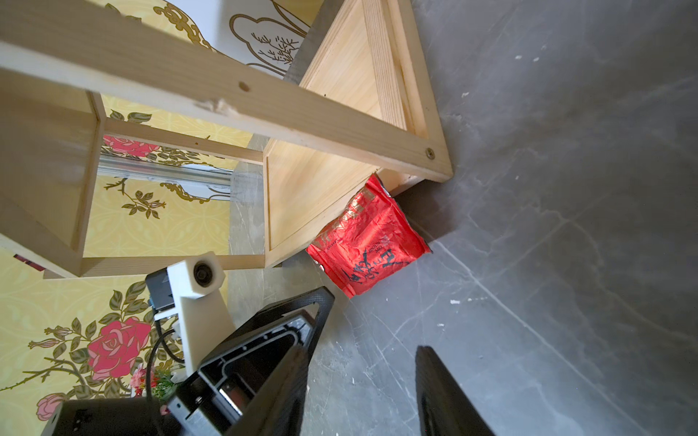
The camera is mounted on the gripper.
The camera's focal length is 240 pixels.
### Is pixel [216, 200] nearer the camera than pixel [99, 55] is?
no

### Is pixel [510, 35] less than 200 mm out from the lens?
yes

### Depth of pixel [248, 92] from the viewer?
about 85 mm

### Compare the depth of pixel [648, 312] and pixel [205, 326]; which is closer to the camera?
pixel [648, 312]

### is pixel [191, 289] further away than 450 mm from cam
no

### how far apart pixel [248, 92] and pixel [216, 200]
about 838 mm

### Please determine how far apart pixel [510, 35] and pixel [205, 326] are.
about 290 mm

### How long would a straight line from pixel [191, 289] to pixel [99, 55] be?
about 178 mm

